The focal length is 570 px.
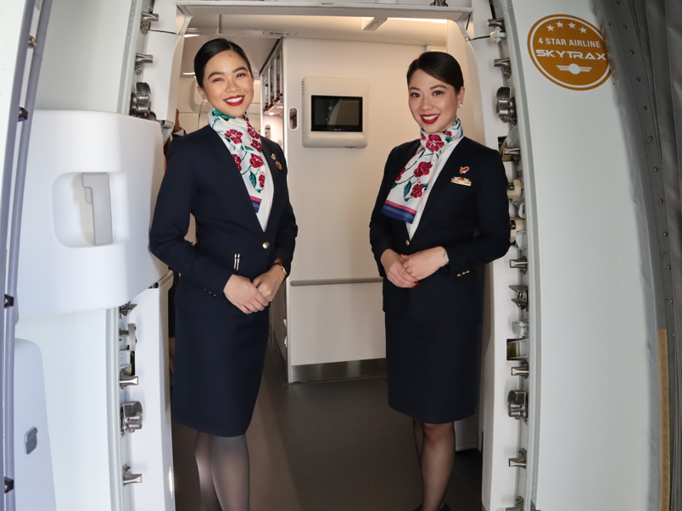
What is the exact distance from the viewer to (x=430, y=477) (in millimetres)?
2192

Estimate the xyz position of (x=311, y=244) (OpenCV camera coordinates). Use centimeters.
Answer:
(-20, -8, 400)

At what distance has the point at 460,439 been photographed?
2965mm

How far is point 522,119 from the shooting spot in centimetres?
192

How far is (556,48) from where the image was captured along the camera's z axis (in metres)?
1.93

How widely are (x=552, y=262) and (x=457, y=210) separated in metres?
0.38

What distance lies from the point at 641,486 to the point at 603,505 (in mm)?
150

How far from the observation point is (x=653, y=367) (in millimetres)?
1921

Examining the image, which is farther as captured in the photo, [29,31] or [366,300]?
[366,300]

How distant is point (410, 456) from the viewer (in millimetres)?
2942

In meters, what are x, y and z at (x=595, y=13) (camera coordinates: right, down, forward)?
(0.91, -0.87, 1.99)

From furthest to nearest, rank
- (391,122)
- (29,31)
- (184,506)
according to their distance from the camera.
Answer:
(391,122), (184,506), (29,31)

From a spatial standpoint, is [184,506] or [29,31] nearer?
[29,31]

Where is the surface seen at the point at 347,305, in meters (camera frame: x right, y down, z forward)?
(0.05, 0.36, 4.11)

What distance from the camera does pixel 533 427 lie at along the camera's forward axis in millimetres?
1985

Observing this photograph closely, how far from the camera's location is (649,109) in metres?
1.79

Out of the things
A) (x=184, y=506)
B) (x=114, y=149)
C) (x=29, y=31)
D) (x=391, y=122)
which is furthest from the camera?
(x=391, y=122)

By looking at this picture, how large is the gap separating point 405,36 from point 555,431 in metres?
2.76

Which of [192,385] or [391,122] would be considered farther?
[391,122]

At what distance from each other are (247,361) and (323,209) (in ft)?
6.89

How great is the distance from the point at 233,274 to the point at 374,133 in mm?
2375

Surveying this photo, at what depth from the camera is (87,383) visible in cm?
195

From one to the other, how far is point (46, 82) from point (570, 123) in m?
1.73
